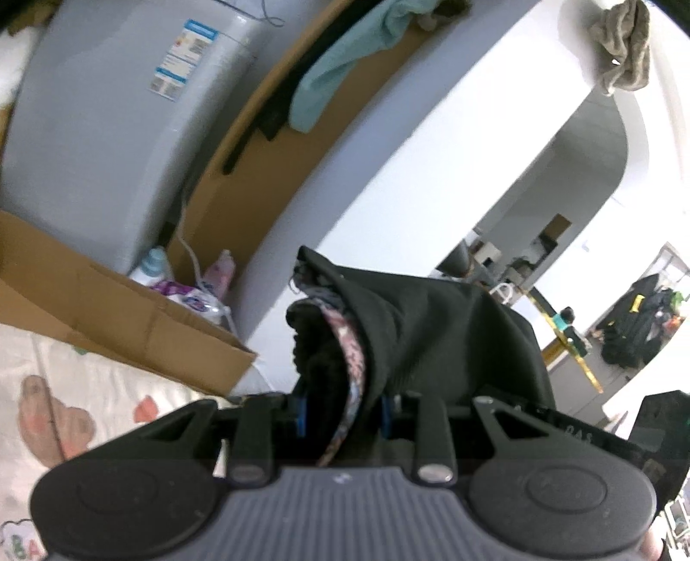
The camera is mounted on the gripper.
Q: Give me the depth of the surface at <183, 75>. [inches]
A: 14.5 inches
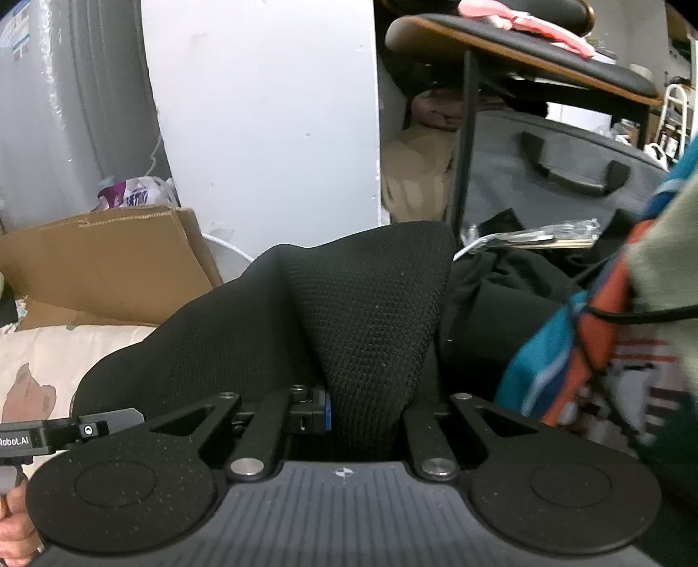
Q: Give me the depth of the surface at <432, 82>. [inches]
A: 24.4 inches
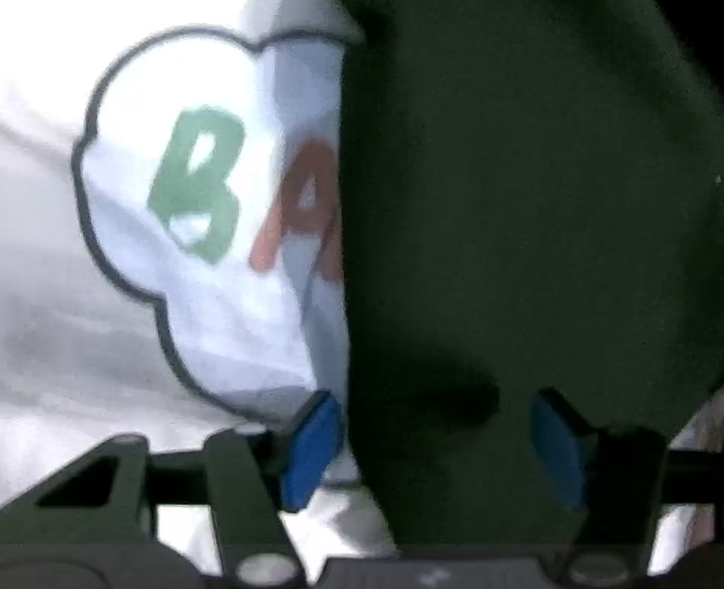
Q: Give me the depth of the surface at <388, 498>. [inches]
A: 7.2 inches
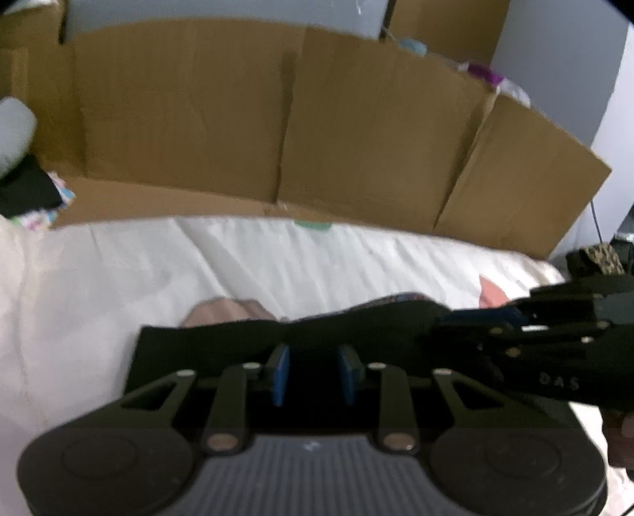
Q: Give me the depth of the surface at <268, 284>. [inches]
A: 8.7 inches
